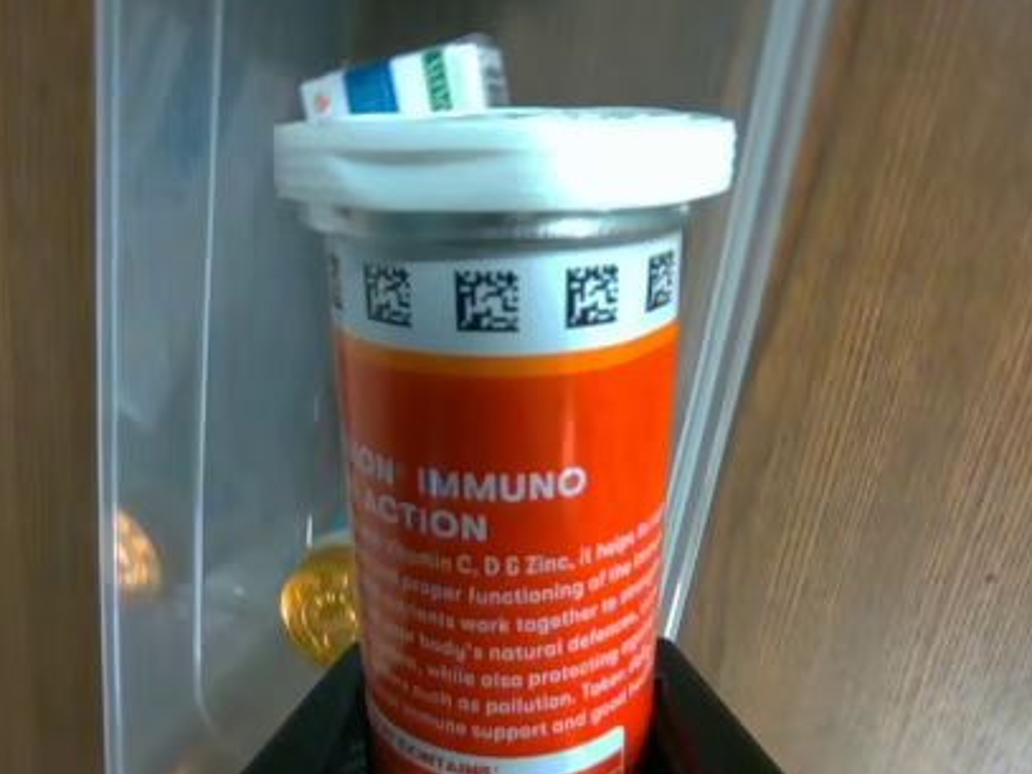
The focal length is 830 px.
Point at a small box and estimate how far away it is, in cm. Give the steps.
Position in the image: (404, 82)
Edge pixels: (303, 95), (502, 70)
Size in pixels = sqrt((502 - 303)^2 + (95 - 70)^2) = 201 px
Actual size: about 5.5 cm
Depth = focal length * actual size / size in pixels = 830 * 5.5 / 201 = 22.7 cm
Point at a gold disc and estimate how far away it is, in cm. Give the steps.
Position in the image: (323, 607)
Edge pixels: (314, 540), (322, 662)
Size in pixels = sqrt((322 - 314)^2 + (662 - 540)^2) = 122 px
Actual size: about 3.7 cm
Depth = focal length * actual size / size in pixels = 830 * 3.7 / 122 = 25.2 cm
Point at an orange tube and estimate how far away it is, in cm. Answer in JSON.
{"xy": [505, 442], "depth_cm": 6.1}
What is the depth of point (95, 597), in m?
0.340
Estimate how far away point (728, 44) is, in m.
0.228
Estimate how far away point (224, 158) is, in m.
0.203
